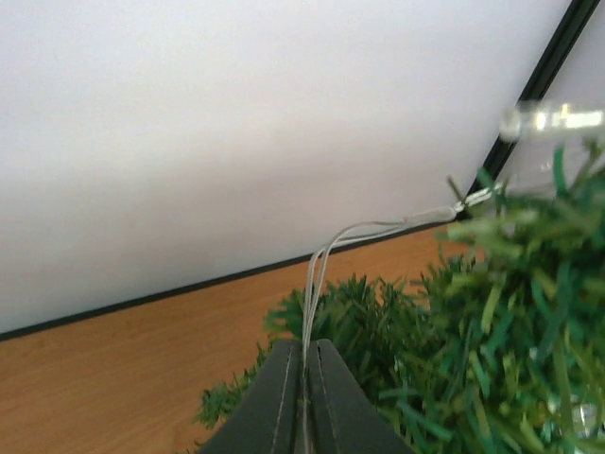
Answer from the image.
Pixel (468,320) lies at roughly 84 mm from the camera.
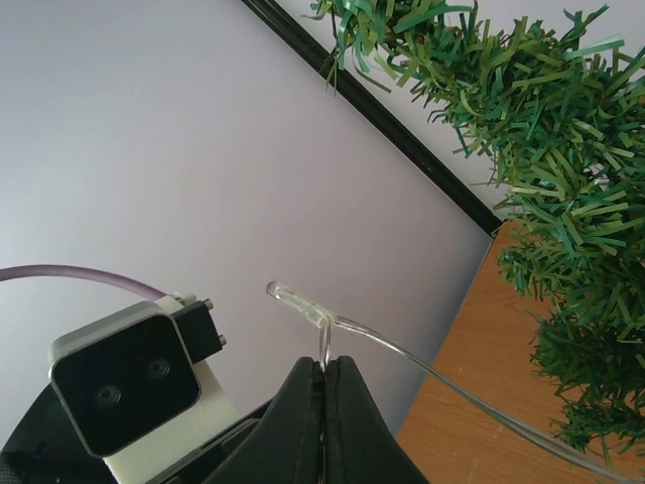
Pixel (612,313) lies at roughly 141 mm from the camera.
